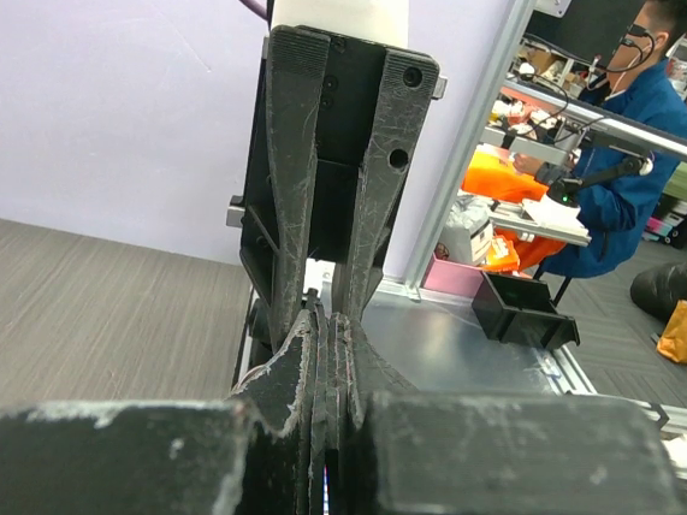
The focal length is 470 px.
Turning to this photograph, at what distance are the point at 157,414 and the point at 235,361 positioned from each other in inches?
24.59

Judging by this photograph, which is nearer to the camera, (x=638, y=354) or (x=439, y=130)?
(x=439, y=130)

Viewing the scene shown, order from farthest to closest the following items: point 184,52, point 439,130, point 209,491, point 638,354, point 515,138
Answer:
point 638,354 → point 515,138 → point 439,130 → point 184,52 → point 209,491

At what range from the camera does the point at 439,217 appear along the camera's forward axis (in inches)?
33.12

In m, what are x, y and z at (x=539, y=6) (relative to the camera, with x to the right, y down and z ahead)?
(0.328, -0.419, 0.792)

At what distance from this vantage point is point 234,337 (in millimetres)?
668

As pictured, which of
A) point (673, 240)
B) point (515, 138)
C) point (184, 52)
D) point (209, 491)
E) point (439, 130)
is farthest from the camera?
point (673, 240)

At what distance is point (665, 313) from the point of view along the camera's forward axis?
2825mm

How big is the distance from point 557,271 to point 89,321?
1374 millimetres

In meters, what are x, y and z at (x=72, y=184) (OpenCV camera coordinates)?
(-0.449, -0.121, 0.777)

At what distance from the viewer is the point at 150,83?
0.710m

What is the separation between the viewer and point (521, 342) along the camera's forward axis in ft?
2.750

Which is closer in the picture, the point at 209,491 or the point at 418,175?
the point at 209,491

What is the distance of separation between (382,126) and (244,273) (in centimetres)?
66.2

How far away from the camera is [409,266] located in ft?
2.956

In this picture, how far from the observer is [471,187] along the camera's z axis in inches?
56.28

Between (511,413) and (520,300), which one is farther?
(520,300)

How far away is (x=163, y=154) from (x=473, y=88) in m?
0.508

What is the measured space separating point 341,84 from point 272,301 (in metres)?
0.091

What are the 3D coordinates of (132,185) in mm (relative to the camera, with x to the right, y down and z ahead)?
(-351, -119, 785)

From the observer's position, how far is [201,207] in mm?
811

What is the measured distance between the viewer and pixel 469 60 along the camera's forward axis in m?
0.728

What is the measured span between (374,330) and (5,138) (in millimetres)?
658
